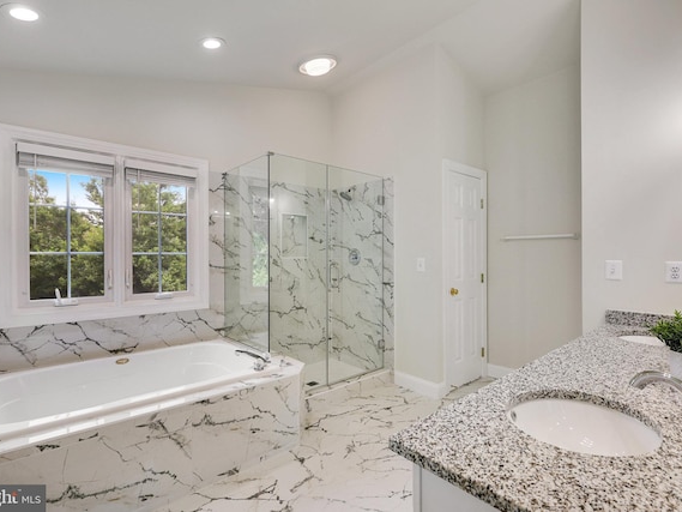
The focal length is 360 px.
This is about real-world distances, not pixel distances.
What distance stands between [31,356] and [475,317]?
136 inches

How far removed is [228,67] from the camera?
9.20ft

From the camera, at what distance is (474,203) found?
3.40 metres

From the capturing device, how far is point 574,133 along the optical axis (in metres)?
2.91

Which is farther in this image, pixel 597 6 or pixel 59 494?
pixel 597 6

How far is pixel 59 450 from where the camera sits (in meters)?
1.56

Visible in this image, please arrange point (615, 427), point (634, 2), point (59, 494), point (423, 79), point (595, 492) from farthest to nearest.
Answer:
point (423, 79), point (634, 2), point (59, 494), point (615, 427), point (595, 492)

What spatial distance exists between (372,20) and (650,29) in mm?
1664

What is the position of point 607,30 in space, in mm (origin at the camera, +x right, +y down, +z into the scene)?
(1618, -1370, 2173)

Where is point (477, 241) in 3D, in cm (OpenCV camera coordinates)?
(131, -14, 345)

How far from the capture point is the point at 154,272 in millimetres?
2912

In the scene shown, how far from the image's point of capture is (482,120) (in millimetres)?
3532

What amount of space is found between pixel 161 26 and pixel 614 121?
271 cm

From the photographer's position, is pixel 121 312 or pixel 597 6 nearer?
pixel 597 6

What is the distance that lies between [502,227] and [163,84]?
317 centimetres

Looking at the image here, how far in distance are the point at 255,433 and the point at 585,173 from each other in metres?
2.58

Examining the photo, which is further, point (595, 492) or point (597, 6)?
point (597, 6)

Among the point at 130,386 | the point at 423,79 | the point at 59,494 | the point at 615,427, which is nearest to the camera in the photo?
the point at 615,427

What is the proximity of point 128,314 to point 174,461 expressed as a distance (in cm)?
130

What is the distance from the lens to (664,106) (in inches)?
78.0

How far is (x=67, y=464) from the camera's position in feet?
5.19

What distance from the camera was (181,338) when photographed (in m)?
2.97

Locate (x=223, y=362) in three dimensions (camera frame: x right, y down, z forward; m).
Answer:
(-0.92, 0.84, 2.86)
